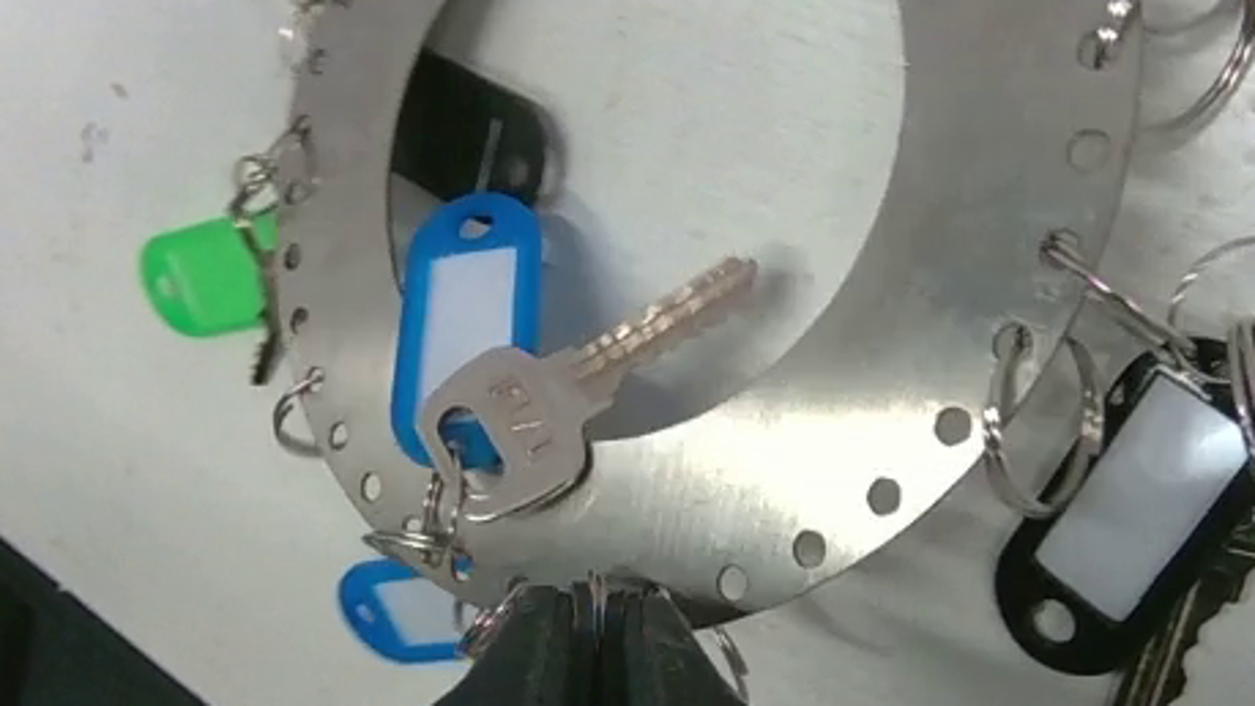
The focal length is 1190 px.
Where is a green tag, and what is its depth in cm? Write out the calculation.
Location: (195, 272)
Endpoints: (205, 221), (212, 335)
Size in pixels = √((212 − 205)² + (335 − 221)²) = 114 px
Actual size ≈ 2.3 cm
Depth = focal length × actual size ÷ size in pixels = 1190 × 2.3 ÷ 114 = 24.0 cm
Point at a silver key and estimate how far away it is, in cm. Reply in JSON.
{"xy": [531, 420], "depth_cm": 17.2}
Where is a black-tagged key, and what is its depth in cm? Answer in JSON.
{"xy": [1141, 510], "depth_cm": 15.4}
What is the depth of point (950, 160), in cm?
15.0
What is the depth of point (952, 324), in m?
0.150
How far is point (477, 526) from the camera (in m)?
0.179
